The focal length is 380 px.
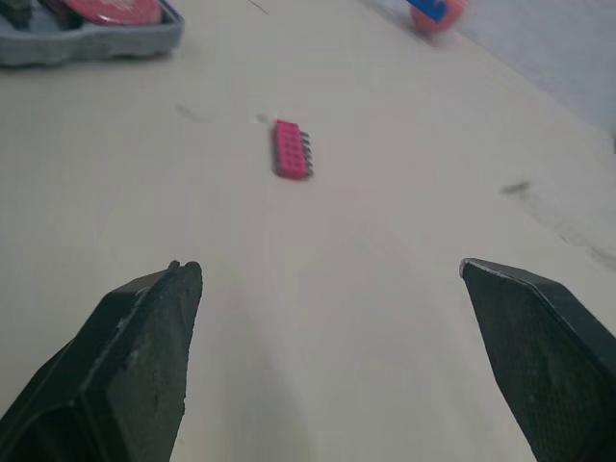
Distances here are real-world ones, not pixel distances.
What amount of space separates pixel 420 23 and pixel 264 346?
54.0 centimetres

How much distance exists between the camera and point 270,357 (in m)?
0.15

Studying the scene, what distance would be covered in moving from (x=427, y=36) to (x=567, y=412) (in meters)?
0.60

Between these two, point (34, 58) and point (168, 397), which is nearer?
point (168, 397)

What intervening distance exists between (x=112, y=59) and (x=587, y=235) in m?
0.41

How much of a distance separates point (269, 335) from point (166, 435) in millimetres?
86

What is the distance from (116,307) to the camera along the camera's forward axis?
66mm

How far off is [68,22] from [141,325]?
0.24m

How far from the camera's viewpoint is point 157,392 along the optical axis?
0.218 feet

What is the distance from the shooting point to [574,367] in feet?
0.20

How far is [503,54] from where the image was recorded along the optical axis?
0.65 meters

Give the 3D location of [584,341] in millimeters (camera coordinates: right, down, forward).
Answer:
(43, 18, 59)

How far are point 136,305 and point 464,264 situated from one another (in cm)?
7.7

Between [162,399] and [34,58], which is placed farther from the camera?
[34,58]

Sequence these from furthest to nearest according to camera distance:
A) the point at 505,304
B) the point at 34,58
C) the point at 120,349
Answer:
the point at 34,58
the point at 505,304
the point at 120,349

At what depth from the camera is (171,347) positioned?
0.247 ft

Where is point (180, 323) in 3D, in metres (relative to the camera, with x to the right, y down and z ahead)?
(-0.028, 0.021, 0.082)

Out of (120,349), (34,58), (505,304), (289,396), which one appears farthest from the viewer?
(34,58)

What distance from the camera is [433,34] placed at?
56.4cm

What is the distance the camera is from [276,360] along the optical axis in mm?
149

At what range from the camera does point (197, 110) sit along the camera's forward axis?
24.2 centimetres

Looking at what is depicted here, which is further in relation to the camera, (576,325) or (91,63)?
(91,63)

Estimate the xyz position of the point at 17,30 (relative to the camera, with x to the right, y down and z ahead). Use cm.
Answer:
(-16.2, -11.0, 21.0)
